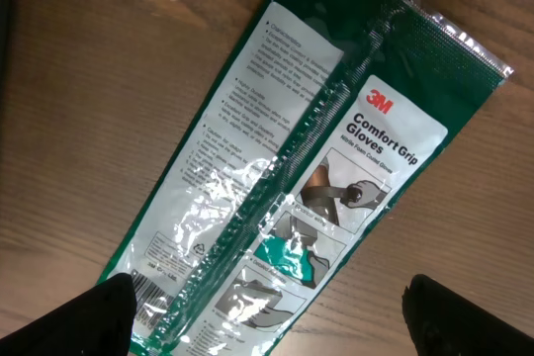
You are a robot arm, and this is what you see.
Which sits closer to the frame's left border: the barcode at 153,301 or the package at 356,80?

the barcode

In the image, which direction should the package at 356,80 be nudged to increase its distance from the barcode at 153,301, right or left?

right

